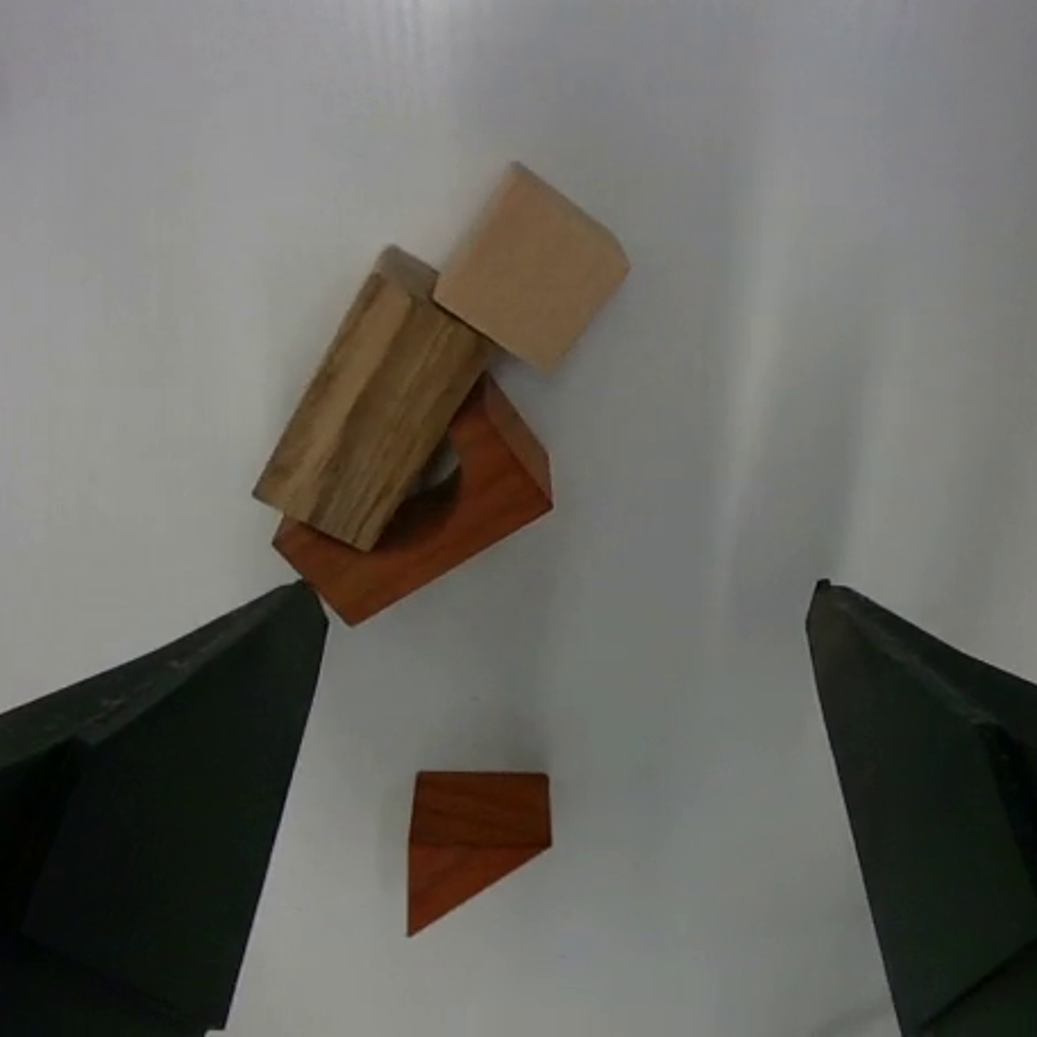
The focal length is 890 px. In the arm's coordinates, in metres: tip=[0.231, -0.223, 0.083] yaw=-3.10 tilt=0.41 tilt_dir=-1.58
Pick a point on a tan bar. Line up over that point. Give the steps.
Tan bar: at (366, 407)
Going straight down, the gripper lands at: (565, 418)
Gap right in the picture ≈ -0.041 m
Gap up in the picture ≈ 0.016 m
Picture right, in the arm's axes = (cos(yaw), sin(yaw)) = (cos(-3.10), sin(-3.10)) = (-0.999, -0.042)
Picture up, in the arm's axes = (-sin(yaw), cos(yaw)) = (0.042, -0.999)
Move = gap right * picture right + gap up * picture up = -0.041 * (-0.999, -0.042) + 0.016 * (0.042, -0.999) = (0.042, -0.014) m
Goal = tip + move = (0.231, -0.223) + (0.042, -0.014) = (0.273, -0.237) m
Distance to move = sqrt(0.042^2 + (-0.014)^2) = 0.044 m
Lined up already (within 0.02 m)? 0.044 >= 0.02, so no
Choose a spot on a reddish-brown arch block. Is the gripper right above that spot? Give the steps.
Reddish-brown arch block: at (464, 529)
Going straight down, the gripper lands at: (565, 418)
Gap right in the picture ≈ -0.024 m
Gap up in the picture ≈ -0.016 m
Picture right, in the arm's axes = (cos(yaw), sin(yaw)) = (cos(-3.10), sin(-3.10)) = (-0.999, -0.042)
Picture up, in the arm's axes = (-sin(yaw), cos(yaw)) = (0.042, -0.999)
Move = gap right * picture right + gap up * picture up = -0.024 * (-0.999, -0.042) + (-0.016) * (0.042, -0.999) = (0.023, 0.017) m
Goal = tip + move = (0.231, -0.223) + (0.023, 0.017) = (0.254, -0.206) m
Distance to move = sqrt(0.023^2 + 0.017^2) = 0.029 m
Lined up (within 0.02 m)? 0.029 >= 0.02, so no
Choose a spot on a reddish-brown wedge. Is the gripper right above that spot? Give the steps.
Reddish-brown wedge: at (475, 840)
Going straight down, the gripper lands at: (565, 418)
Gap right in the picture ≈ -0.029 m
Gap up in the picture ≈ -0.122 m
Picture right, in the arm's axes = (cos(yaw), sin(yaw)) = (cos(-3.10), sin(-3.10)) = (-0.999, -0.042)
Picture up, in the arm's axes = (-sin(yaw), cos(yaw)) = (0.042, -0.999)
Move = gap right * picture right + gap up * picture up = -0.029 * (-0.999, -0.042) + (-0.122) * (0.042, -0.999) = (0.024, 0.123) m
Goal = tip + move = (0.231, -0.223) + (0.024, 0.123) = (0.255, -0.100) m
Distance to move = sqrt(0.024^2 + 0.123^2) = 0.125 m
Lined up (within 0.02 m)? 0.125 >= 0.02, so no
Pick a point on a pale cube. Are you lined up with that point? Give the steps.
Pale cube: at (529, 264)
Going straight down, the gripper lands at: (565, 418)
Gap right in the picture ≈ -0.006 m
Gap up in the picture ≈ 0.045 m
Picture right, in the arm's axes = (cos(yaw), sin(yaw)) = (cos(-3.10), sin(-3.10)) = (-0.999, -0.042)
Picture up, in the arm's axes = (-sin(yaw), cos(yaw)) = (0.042, -0.999)
Move = gap right * picture right + gap up * picture up = -0.006 * (-0.999, -0.042) + 0.045 * (0.042, -0.999) = (0.008, -0.045) m
Goal = tip + move = (0.231, -0.223) + (0.008, -0.045) = (0.239, -0.268) m
Distance to move = sqrt(0.008^2 + (-0.045)^2) = 0.046 m
Lined up (within 0.02 m)? 0.046 >= 0.02, so no
